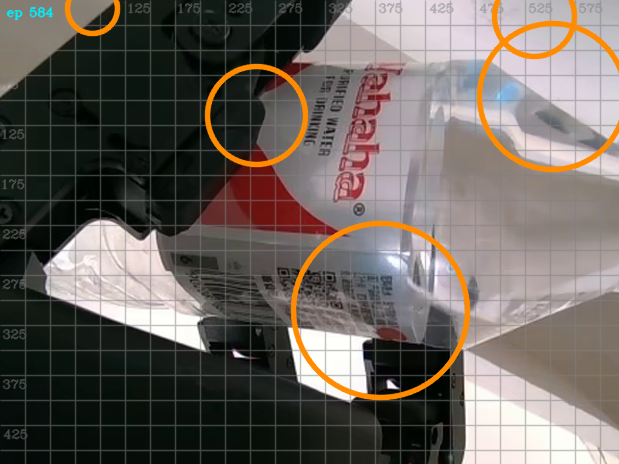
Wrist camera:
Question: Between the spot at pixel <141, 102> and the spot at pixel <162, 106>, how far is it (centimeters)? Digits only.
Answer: 0.3

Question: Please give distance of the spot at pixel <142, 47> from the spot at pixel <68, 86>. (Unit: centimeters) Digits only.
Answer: 1.1

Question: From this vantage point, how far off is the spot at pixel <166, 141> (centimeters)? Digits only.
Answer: 7.7

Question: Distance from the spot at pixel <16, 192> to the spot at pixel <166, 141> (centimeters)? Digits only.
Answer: 1.9

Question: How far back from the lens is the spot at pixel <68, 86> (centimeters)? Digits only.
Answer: 7.5

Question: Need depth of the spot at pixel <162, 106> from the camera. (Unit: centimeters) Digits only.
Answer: 7.8

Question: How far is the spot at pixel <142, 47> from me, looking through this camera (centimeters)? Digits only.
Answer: 8.0

